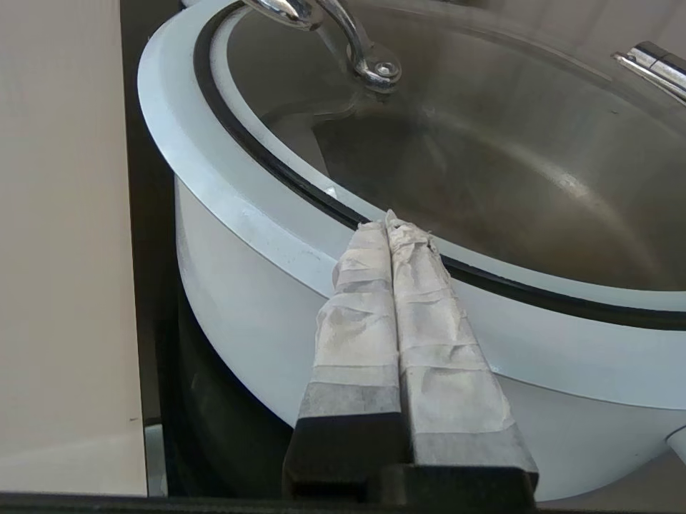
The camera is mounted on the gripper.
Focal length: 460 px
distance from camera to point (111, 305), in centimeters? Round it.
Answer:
Close to 23 centimeters.
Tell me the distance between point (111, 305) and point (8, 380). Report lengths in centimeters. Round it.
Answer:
They're about 5 centimeters apart.
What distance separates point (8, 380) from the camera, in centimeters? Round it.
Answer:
Roughly 20 centimeters.
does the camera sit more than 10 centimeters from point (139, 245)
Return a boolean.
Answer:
True
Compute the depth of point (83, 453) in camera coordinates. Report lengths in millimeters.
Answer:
Roughly 184 millimeters from the viewpoint.
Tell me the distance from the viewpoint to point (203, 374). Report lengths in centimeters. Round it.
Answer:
About 22 centimeters from the camera.
